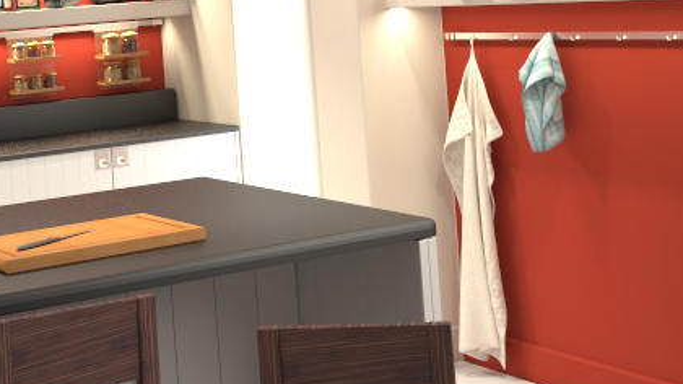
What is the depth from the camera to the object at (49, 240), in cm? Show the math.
Opposite edges: (17, 250), (89, 229)
Real size across the view ≈ 19.8 cm
Size in pixels = √((89 − 17)² + (250 − 229)²) = 75 px
Focal length ≈ 1440 px
Distance = focal length × real size ÷ size in pixels = 1440 × 19.8 ÷ 75 = 380.2 cm
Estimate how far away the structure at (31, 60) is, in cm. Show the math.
Opposite edges: (35, 31), (35, 97)
Real size across the view ≈ 33.8 cm
Size in pixels = 97 − 31 = 66 px
Distance = focal length × real size ÷ size in pixels = 1440 × 33.8 ÷ 66 = 737.5 cm
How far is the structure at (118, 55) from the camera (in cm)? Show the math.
Opposite edges: (122, 22), (122, 87)
Real size across the view ≈ 33.9 cm
Size in pixels = 87 − 22 = 65 px
Distance = focal length × real size ÷ size in pixels = 1440 × 33.9 ÷ 65 = 751.0 cm
